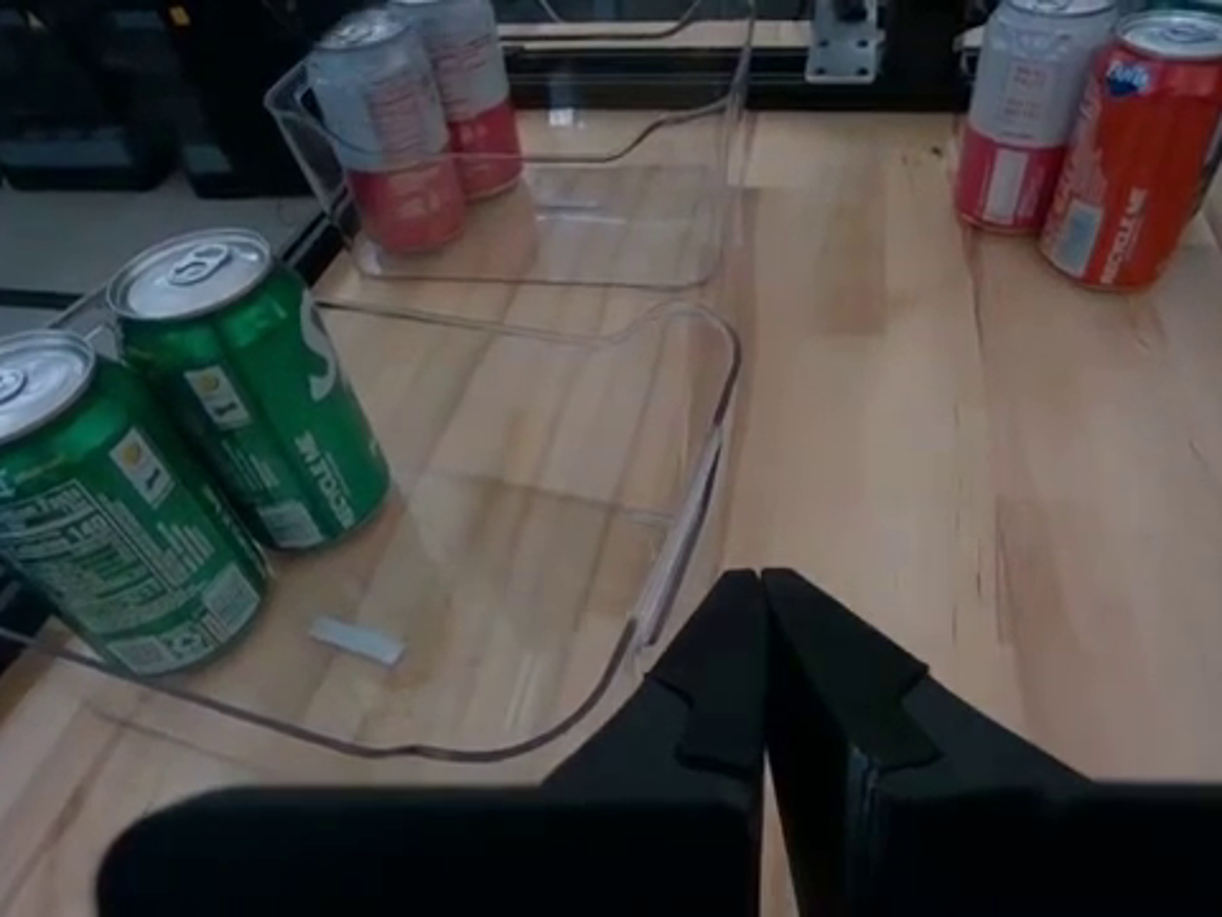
Looking at the green can located at 222,334, how wide is it? Tell me briefly. Answer: Probably around 5.7 cm.
Longest visible extent of the green can located at 222,334? Tell me briefly. Answer: Best guess, 12.6 cm.
Where along the depth axis is the green can located at 222,334, counting from the camera? Tell me briefly. Answer: It's 26.9 cm away.
